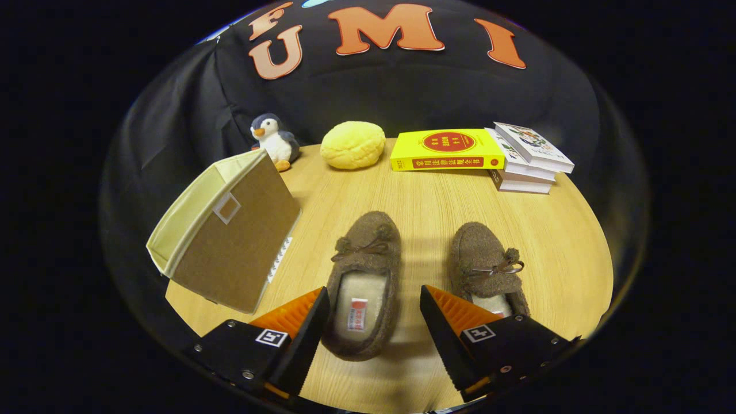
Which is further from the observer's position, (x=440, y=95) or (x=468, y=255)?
(x=440, y=95)

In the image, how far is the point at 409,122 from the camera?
562 millimetres

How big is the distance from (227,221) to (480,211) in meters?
0.400

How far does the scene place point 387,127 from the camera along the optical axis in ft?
1.973

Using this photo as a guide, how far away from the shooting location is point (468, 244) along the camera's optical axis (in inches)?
8.07

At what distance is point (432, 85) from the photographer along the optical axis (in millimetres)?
431

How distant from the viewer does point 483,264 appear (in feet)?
0.567

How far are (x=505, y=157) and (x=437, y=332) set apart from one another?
0.399 metres

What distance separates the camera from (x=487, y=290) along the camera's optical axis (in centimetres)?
14.6

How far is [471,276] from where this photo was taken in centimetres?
16.8

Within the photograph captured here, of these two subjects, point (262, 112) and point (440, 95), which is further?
point (262, 112)

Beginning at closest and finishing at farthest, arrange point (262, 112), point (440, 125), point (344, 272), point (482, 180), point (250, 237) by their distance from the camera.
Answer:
point (344, 272) < point (250, 237) < point (482, 180) < point (440, 125) < point (262, 112)

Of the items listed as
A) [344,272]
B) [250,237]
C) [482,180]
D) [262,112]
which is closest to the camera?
[344,272]

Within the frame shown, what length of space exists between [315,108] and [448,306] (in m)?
0.786

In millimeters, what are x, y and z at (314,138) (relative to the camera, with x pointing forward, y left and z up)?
(723, 250, 375)

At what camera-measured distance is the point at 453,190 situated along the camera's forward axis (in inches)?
13.86

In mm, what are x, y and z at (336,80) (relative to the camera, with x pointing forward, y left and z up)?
(487, 127, 533)

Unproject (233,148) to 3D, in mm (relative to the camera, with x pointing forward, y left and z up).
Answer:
(723, 728, 393)

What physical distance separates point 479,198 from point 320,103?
65.6 centimetres

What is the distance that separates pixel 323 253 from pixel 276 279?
0.319 feet

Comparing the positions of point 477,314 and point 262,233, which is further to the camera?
point 262,233

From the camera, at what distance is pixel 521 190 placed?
0.315 metres
